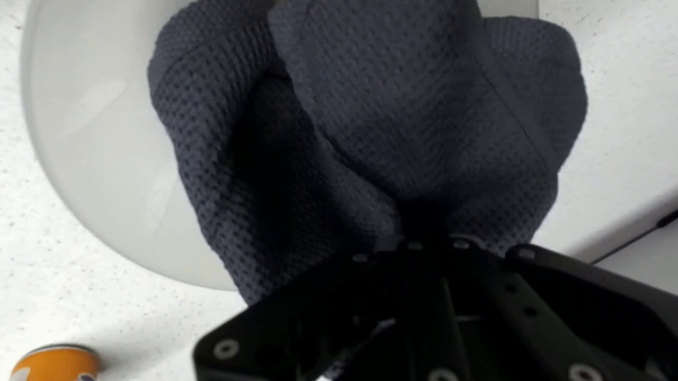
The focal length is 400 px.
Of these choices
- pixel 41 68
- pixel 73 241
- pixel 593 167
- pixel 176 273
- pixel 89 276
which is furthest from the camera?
pixel 593 167

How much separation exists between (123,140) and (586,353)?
6.22 inches

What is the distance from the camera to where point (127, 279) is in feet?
0.972

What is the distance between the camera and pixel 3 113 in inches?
7.92

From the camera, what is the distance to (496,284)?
98 millimetres

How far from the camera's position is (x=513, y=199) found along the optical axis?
0.143 m

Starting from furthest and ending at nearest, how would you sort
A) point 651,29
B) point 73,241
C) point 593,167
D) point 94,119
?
point 593,167 → point 651,29 → point 73,241 → point 94,119

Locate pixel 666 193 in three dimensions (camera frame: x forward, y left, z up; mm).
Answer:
(487, -404, -4)

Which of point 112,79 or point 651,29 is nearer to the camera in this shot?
point 112,79

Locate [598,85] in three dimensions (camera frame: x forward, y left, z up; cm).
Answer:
(32.7, -21.6, 8.7)

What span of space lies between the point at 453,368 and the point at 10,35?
22.7cm

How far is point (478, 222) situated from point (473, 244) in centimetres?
2.2

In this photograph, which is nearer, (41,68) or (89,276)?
(41,68)

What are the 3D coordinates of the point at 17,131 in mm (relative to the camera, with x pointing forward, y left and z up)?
(208, 167, 31)

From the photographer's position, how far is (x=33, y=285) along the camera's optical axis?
27.3 centimetres

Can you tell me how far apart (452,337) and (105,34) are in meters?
0.147

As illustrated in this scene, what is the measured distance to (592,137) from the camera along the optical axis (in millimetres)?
368

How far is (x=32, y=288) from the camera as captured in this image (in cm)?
27.4

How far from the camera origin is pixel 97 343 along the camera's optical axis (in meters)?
0.329

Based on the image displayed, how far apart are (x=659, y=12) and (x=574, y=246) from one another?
28.8 cm

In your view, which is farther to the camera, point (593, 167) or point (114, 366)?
point (593, 167)

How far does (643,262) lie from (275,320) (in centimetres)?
59.7

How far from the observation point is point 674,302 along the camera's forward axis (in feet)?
0.308
